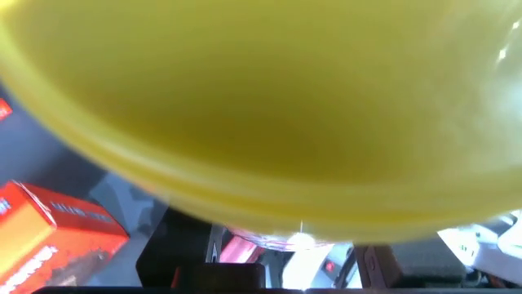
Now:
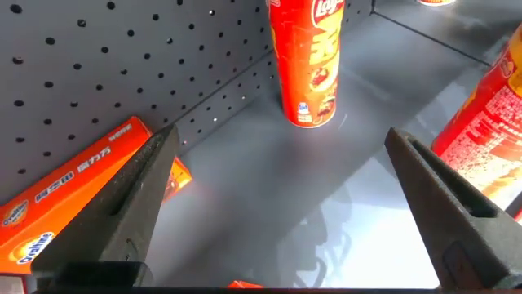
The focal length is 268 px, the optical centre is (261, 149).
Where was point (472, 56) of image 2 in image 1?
out of view
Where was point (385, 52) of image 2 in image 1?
out of view
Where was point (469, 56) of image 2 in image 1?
out of view
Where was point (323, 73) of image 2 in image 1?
out of view
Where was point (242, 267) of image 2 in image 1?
[81, 188]
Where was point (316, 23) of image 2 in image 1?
out of view
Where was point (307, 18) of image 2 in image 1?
out of view
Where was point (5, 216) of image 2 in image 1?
out of view
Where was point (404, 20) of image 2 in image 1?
out of view
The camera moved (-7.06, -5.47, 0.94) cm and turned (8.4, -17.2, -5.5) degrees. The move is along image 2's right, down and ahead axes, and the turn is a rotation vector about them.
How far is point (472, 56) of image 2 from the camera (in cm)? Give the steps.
In image 1: out of view, so can't triangulate
Depth by eye ~ 34.6 cm
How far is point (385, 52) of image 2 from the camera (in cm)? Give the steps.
In image 1: out of view, so can't triangulate
Depth by eye ~ 37.2 cm
